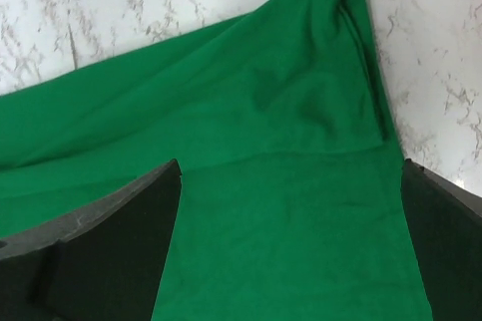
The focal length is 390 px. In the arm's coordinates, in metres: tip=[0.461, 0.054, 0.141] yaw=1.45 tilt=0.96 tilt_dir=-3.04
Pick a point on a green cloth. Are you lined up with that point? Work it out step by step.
Green cloth: pixel (292, 261)
Spot straight below the gripper: (344, 159)
Gap right in the picture ≈ -0.038 m
Gap up in the picture ≈ -0.073 m
Picture right, in the arm's axes = (cos(yaw), sin(yaw)) = (cos(1.45), sin(1.45)) = (0.121, 0.993)
Picture up, in the arm's axes = (-sin(yaw), cos(yaw)) = (-0.993, 0.121)
Move = gap right × picture right + gap up × picture up = -0.038 × (0.121, 0.993) + (-0.073) × (-0.993, 0.121) = (0.068, -0.047) m
Target = tip + move = (0.461, 0.054) + (0.068, -0.047) = (0.529, 0.007) m
Length of the move = √(0.068² + (-0.047)²) = 0.083 m
Lined up (within 0.02 m)? 0.083 ≥ 0.02, so no
